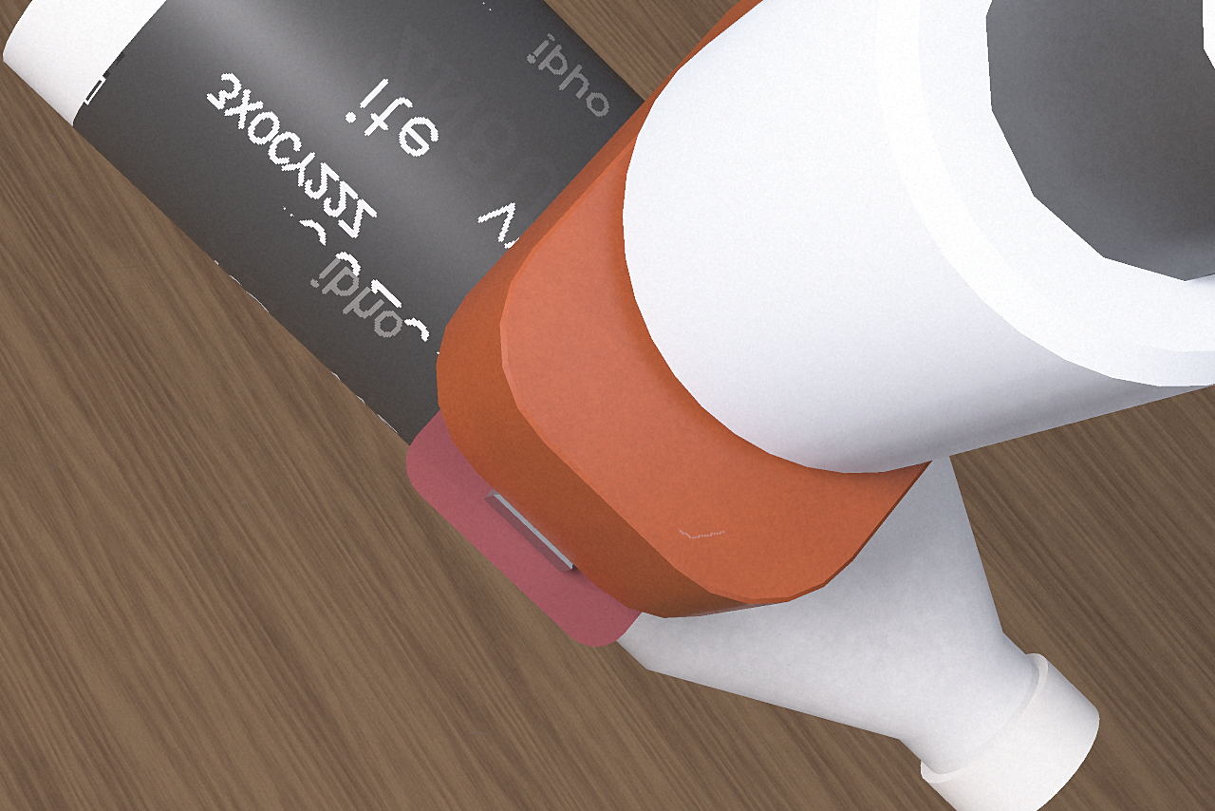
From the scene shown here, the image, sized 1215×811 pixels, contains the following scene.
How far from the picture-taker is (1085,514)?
1355 millimetres

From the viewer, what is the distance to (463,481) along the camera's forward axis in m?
0.318

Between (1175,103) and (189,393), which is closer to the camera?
(1175,103)

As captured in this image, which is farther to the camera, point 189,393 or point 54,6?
point 189,393

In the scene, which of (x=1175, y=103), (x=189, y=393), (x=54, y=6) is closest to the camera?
(x=1175, y=103)

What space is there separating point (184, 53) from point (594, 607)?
104 millimetres

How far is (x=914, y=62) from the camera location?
21.8cm

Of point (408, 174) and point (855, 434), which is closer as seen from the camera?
point (855, 434)

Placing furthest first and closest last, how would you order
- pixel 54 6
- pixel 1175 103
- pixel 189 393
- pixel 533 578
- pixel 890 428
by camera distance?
pixel 189 393
pixel 54 6
pixel 533 578
pixel 890 428
pixel 1175 103

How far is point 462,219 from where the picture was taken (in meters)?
0.345

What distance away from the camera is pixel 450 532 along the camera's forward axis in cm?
135.7

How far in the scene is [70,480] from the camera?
138.2 cm

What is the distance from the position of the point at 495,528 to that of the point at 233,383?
1121 mm

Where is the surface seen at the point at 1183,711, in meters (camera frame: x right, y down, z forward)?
(0.326, 0.173, 1.285)

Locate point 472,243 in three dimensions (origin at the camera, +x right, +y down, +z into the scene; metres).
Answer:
(-0.021, -0.025, 0.345)

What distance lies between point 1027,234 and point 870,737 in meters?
1.087

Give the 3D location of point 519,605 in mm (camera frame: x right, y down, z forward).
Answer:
(-51, 117, 1330)

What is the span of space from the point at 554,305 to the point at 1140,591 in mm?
1095

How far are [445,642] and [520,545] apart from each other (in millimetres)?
1009

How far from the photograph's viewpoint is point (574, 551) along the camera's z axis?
0.309 meters

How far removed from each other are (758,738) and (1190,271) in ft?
3.544

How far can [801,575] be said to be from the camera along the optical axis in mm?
292

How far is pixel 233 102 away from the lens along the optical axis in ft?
1.121
